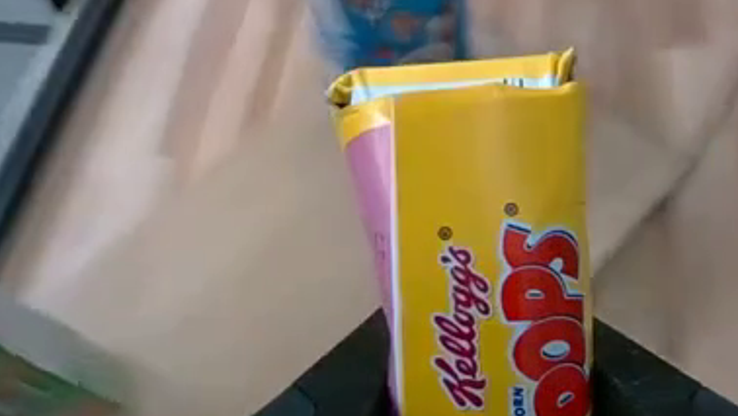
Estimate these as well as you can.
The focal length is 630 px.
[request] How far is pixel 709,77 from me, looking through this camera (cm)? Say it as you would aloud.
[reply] Forty-one centimetres
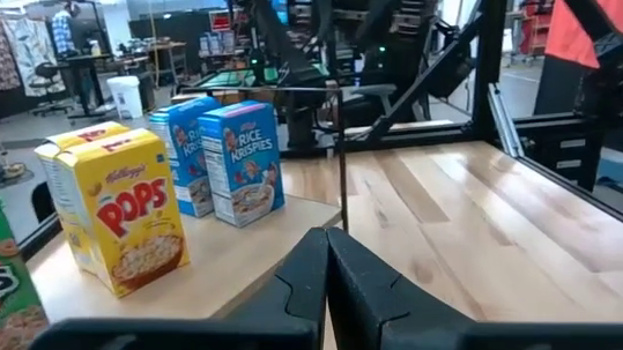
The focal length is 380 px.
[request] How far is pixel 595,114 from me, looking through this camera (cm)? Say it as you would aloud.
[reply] Seventy-four centimetres
